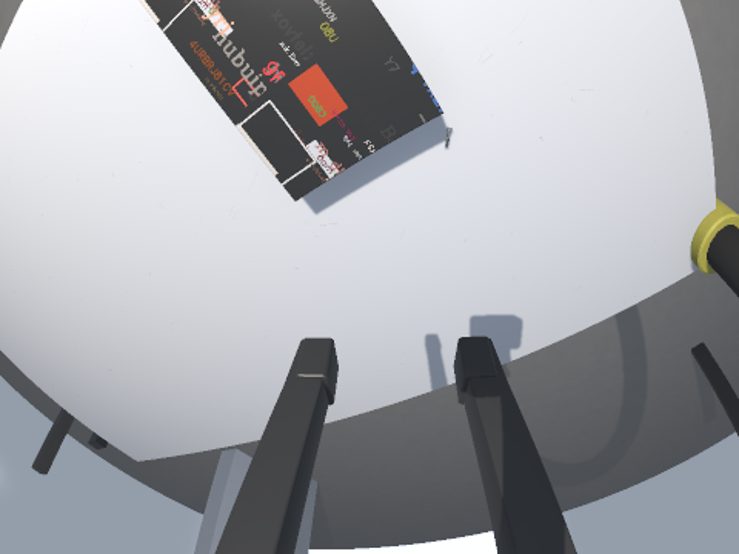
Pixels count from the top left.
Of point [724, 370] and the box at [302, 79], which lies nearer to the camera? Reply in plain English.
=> Out of point [724, 370] and the box at [302, 79], closest to the camera is the box at [302, 79].
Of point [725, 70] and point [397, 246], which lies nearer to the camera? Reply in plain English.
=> Out of point [725, 70] and point [397, 246], closest to the camera is point [397, 246].
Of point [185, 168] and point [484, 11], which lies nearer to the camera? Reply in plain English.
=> Out of point [185, 168] and point [484, 11], closest to the camera is point [484, 11].
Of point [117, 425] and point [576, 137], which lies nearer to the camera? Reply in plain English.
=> Out of point [117, 425] and point [576, 137], closest to the camera is point [576, 137].
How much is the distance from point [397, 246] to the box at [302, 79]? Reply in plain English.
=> From point [397, 246] to the box at [302, 79] it is 18.0 centimeters.
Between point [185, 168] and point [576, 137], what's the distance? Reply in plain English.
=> The real-world distance between point [185, 168] and point [576, 137] is approximately 36.2 centimeters.
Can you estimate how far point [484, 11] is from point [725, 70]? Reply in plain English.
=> The segment joining point [725, 70] and point [484, 11] has a length of 124.5 centimeters.
